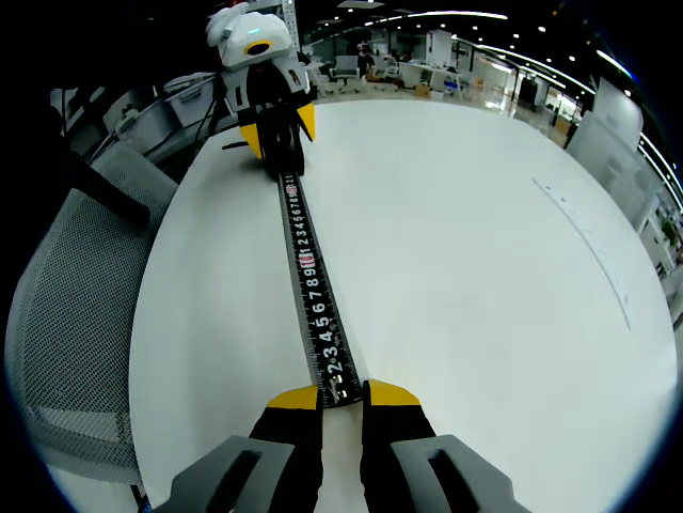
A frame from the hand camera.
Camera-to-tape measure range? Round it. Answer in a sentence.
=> The distance between the lens and the tape measure is 13 centimeters.
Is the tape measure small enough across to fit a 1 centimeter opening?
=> No
